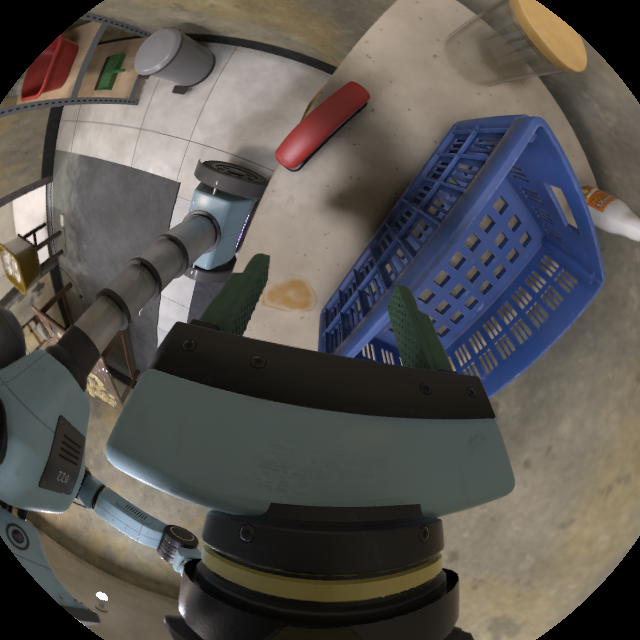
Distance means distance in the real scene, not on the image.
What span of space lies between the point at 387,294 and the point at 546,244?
372mm

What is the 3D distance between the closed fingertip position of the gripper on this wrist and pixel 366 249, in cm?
19.9

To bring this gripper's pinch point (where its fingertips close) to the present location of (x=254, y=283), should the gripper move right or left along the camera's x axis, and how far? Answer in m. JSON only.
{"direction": "left", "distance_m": 0.041}

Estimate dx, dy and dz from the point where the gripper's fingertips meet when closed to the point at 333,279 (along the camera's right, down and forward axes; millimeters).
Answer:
(14, -42, 233)

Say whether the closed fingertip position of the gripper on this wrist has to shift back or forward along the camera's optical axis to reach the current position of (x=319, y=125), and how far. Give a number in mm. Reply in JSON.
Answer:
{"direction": "forward", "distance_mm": 42}

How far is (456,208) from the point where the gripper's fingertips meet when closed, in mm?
131

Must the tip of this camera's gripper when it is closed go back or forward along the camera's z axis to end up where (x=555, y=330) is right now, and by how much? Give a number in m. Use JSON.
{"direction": "forward", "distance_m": 0.083}

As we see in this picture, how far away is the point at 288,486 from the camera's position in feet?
0.12

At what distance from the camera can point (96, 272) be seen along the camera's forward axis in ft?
4.39

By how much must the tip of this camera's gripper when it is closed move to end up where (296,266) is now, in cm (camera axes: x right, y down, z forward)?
(-4.6, -6.2, 21.9)

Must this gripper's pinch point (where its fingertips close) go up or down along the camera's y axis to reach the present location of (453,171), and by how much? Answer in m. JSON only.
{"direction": "up", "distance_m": 0.137}

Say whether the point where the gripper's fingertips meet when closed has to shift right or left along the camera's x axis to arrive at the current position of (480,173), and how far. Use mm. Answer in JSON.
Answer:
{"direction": "right", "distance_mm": 130}

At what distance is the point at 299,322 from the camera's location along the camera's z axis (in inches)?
17.50

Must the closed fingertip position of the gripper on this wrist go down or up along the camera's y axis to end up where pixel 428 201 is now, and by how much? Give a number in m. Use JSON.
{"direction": "up", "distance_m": 0.109}

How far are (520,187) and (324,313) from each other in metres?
0.39

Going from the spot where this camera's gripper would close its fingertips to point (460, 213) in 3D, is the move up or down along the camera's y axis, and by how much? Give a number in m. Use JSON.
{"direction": "up", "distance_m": 0.063}

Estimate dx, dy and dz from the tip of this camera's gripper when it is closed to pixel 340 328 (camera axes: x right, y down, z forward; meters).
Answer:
(0.020, 0.037, 0.171)

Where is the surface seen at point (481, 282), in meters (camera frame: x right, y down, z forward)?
(0.299, -0.069, 0.355)

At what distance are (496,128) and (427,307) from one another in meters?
0.32

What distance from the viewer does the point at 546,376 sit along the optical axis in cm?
31.3
